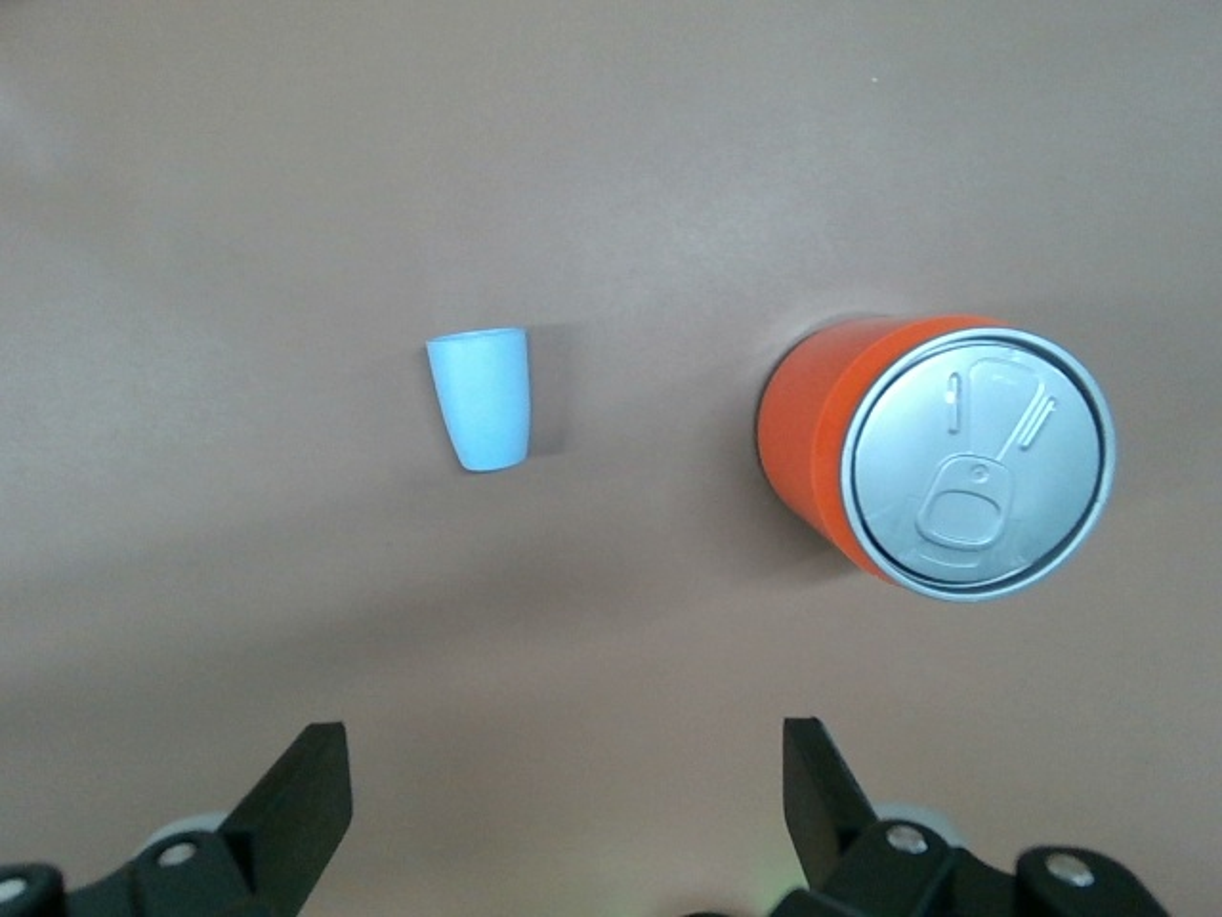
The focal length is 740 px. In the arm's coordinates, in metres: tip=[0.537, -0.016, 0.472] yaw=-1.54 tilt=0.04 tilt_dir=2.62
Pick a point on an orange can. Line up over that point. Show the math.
Orange can: pixel (944, 444)
Spot straight below the gripper: (610, 445)
Gap right in the picture: about 0.205 m
Gap up in the picture: about 0.025 m
Picture right, in the arm's axes = (cos(yaw), sin(yaw)) = (cos(-1.54), sin(-1.54)) = (0.031, -1.000)
Picture up, in the arm's axes = (-sin(yaw), cos(yaw)) = (1.000, 0.031)
Move = gap right * picture right + gap up * picture up = 0.205 * (0.031, -1.000) + 0.025 * (1.000, 0.031) = (0.031, -0.204) m
New position = tip + move = (0.537, -0.016) + (0.031, -0.204) = (0.568, -0.220) m
Length of the move = sqrt(0.031^2 + (-0.204)^2) = 0.206 m
Lined up to begin with (within 0.02 m)? 0.206 >= 0.02, so no
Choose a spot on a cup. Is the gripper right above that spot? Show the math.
Cup: pixel (482, 367)
Spot straight below the gripper: (610, 445)
Gap right in the picture: about -0.094 m
Gap up in the picture: about 0.070 m
Picture right, in the arm's axes = (cos(yaw), sin(yaw)) = (cos(-1.54), sin(-1.54)) = (0.031, -1.000)
Picture up, in the arm's axes = (-sin(yaw), cos(yaw)) = (1.000, 0.031)
Move = gap right * picture right + gap up * picture up = -0.094 * (0.031, -1.000) + 0.070 * (1.000, 0.031) = (0.067, 0.096) m
New position = tip + move = (0.537, -0.016) + (0.067, 0.096) = (0.604, 0.080) m
Length of the move = sqrt(0.067^2 + 0.096^2) = 0.117 m
Lined up (within 0.02 m)? 0.117 >= 0.02, so no
